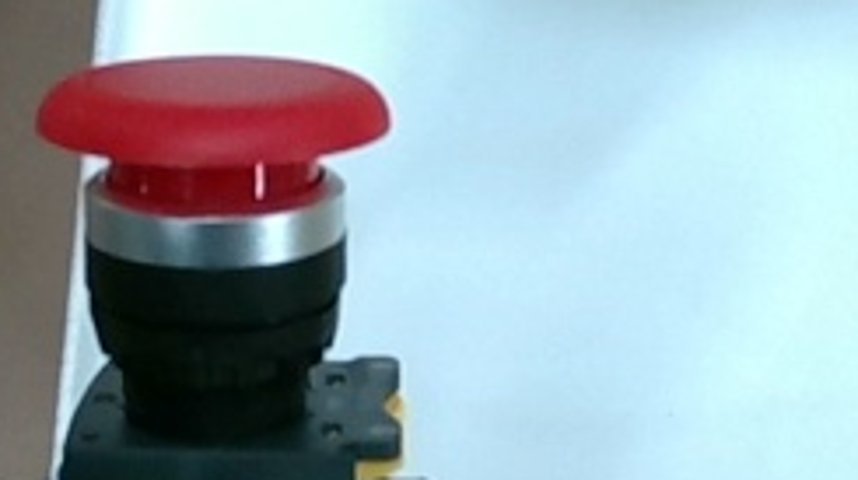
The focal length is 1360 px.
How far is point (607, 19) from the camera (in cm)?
25.0
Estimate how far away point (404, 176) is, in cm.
25.9
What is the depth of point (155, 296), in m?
0.14
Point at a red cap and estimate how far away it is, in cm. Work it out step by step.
Position in the image: (208, 138)
Edges: (47, 136), (376, 136)
Span in the image = 376 - 47 = 329 px
Physical span ~ 3.6 cm
Depth = focal length * physical span / span in the image = 1360 * 3.6 / 329 = 14.9 cm
